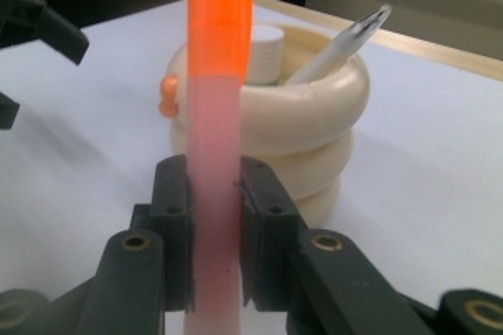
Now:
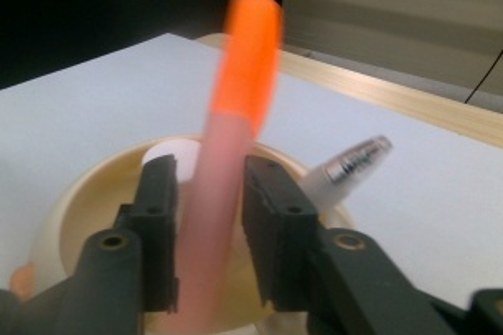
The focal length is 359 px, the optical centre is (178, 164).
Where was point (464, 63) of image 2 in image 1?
[489, 40]
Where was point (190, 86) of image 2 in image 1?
hidden
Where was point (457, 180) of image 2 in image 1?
[452, 98]
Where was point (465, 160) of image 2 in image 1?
[461, 85]
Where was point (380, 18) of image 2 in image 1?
out of view
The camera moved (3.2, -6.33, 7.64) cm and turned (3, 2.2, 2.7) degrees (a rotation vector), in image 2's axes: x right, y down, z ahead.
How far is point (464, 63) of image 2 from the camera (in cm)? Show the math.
Match in image 1: (489, 40)
Lens distortion: small
With the camera's turn undone = (489, 40) rotated by (-3, -2.2, -2.7) degrees = (455, 51)
Shift in y = 51 - 63 = -12 px
Pixels from centre = 51 - 164 = -113 px
Depth = (focal length · move down - pixels from centre · move ahead) / shift = (359 · (-6.33) - (-113) · 7.64) / (-12) = (-2272.47 - (-863.32)) / (-12) = -1409.15 / (-12) = 117.4 cm
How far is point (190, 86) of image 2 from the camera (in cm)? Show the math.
Match in image 1: hidden, so can't triangulate
Estimated depth ≈ 39.2 cm
